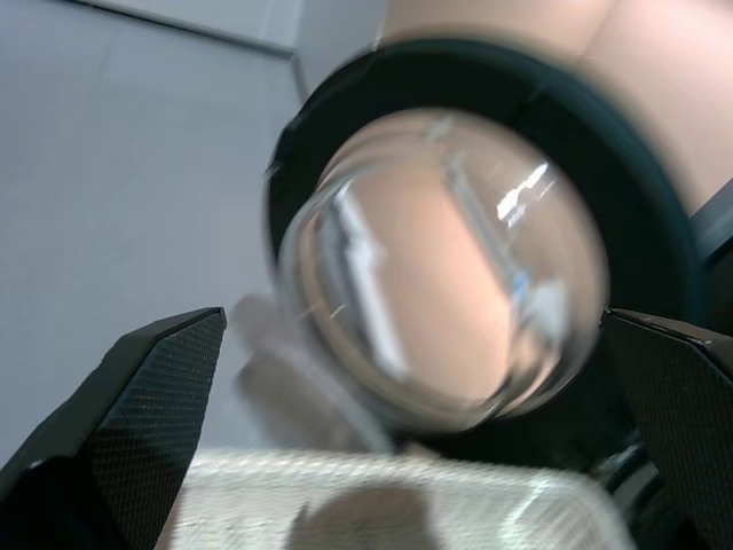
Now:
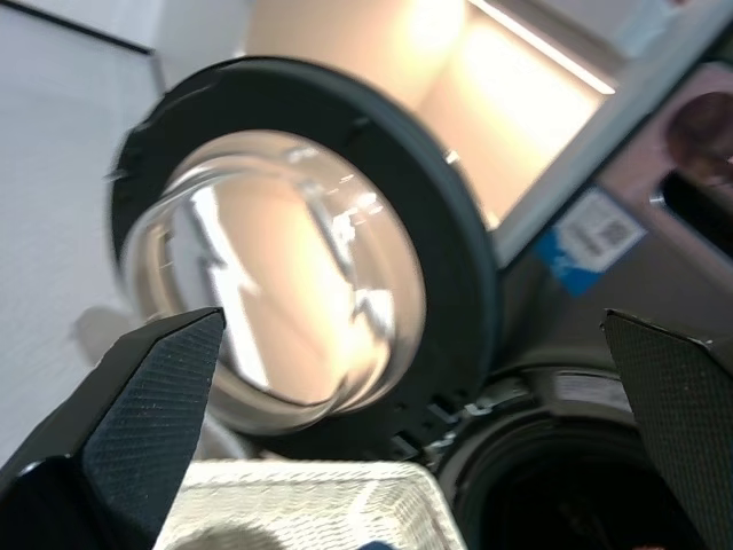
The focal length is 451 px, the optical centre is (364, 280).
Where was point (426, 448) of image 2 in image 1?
[601, 460]
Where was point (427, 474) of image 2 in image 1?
[599, 489]
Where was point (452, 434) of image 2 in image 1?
[635, 448]
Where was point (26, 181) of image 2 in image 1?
[194, 182]
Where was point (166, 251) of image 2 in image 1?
[319, 241]
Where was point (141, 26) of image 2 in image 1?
[284, 29]
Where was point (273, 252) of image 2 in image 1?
[431, 239]
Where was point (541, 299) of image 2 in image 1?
out of view
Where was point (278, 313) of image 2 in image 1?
[436, 303]
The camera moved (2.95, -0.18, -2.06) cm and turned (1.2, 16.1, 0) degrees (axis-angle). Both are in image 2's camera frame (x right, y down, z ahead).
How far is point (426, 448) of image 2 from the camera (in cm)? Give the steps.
Same point in image 1: (601, 460)
Lens distortion: small
Without the rotation = (601, 460) rotated by (-1.2, -16.1, 0) degrees = (458, 453)
Disparity in x = 458 − 426 = 32 px
Pixels from centre = 458 − 364 = 94 px
Depth = (focal length × move right − pixels from centre × move ahead) / disparity = (451 × 2.95 − 94 × (-2.06)) / 32 = (1330.45 − (-193.64)) / 32 = 1524.09 / 32 = 47.6 cm
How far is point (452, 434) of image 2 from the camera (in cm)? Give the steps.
Same point in image 1: (635, 448)
Lens distortion: small
Without the rotation = (635, 448) rotated by (-1.2, -16.1, 0) degrees = (485, 439)
Disparity in x = 485 − 452 = 33 px
Pixels from centre = 485 − 364 = 121 px
Depth = (focal length × move right − pixels from centre × move ahead) / disparity = (451 × 2.95 − 121 × (-2.06)) / 33 = (1330.45 − (-249.26)) / 33 = 1579.71 / 33 = 47.9 cm
